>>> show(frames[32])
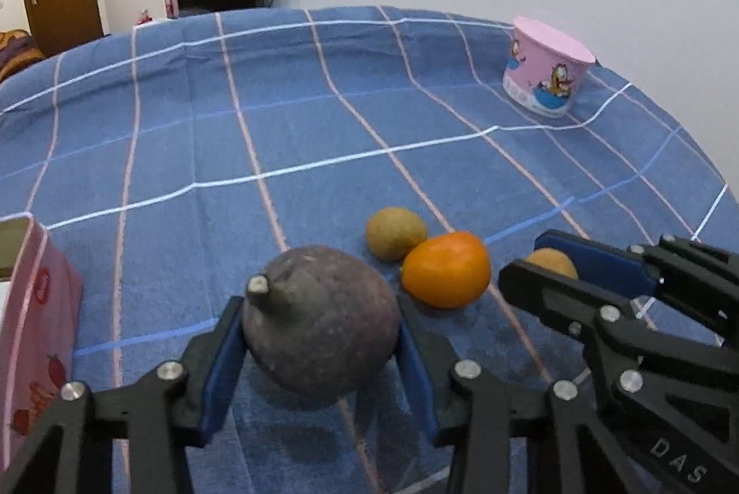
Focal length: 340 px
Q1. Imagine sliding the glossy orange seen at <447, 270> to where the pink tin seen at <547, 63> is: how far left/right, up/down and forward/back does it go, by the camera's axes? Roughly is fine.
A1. Right: 0.18 meters, up: 0.18 meters, forward: 0.13 meters.

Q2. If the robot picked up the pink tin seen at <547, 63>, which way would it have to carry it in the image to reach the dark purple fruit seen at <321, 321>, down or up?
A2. Down.

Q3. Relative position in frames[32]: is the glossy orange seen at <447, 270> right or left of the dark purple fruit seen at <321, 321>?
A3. Right.

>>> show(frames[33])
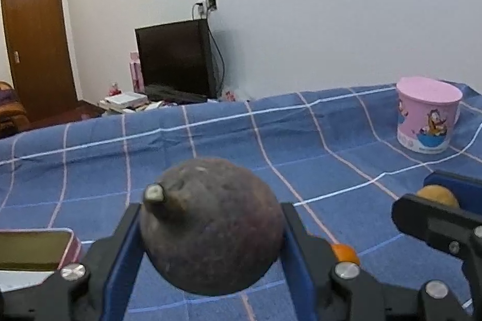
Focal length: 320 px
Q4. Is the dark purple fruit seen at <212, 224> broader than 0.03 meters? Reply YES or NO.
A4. YES.

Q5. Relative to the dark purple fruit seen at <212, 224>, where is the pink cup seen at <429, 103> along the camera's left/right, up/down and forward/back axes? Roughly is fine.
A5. Right: 0.28 meters, up: 0.06 meters, forward: 0.25 meters.

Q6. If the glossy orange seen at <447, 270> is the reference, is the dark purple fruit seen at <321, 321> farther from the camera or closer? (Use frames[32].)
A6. Closer.

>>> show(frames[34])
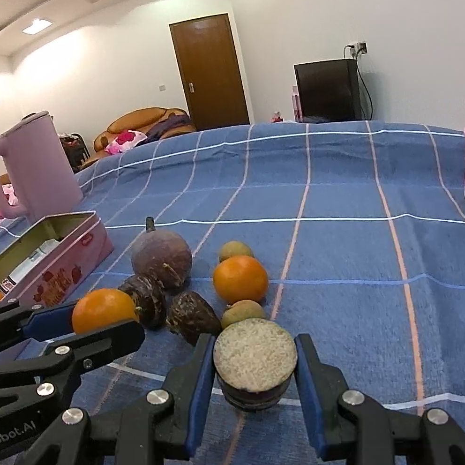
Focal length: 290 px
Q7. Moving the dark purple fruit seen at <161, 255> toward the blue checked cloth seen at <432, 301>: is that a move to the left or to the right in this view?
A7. Right.

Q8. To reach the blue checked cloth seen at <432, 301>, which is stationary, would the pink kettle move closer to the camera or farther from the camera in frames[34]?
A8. Closer.

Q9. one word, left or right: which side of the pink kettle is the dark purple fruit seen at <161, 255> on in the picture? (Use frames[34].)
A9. Right.

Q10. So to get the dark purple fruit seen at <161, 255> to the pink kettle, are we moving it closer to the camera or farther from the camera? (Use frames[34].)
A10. Farther.

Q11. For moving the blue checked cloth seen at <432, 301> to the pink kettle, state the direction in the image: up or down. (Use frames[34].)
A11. Up.

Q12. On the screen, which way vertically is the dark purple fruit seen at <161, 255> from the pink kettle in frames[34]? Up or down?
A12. Down.

